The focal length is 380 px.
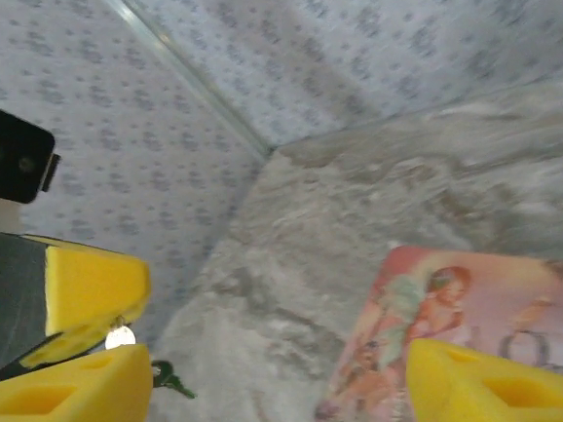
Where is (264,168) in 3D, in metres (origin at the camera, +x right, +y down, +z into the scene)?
(-0.041, -0.102, 0.909)

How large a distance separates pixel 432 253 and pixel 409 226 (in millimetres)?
159

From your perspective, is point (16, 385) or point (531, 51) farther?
point (531, 51)

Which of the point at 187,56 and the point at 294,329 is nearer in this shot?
the point at 294,329

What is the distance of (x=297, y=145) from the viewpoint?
866 millimetres

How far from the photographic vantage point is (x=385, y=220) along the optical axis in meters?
0.530

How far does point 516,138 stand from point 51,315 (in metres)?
0.514

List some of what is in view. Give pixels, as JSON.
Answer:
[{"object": "green key", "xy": [172, 379]}]

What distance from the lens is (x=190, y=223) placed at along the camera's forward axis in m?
0.867

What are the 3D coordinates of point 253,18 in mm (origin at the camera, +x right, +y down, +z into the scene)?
(-49, -341, 672)

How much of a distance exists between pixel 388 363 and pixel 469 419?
10.05 inches

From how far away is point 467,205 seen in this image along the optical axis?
1.494 feet

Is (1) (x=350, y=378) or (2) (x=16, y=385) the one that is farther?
(1) (x=350, y=378)

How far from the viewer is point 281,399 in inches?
17.93

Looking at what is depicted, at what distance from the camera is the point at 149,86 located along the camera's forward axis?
2.675 feet

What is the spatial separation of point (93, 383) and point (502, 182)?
1.568 ft

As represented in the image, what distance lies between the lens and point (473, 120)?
1.767 ft

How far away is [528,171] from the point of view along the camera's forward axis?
430mm
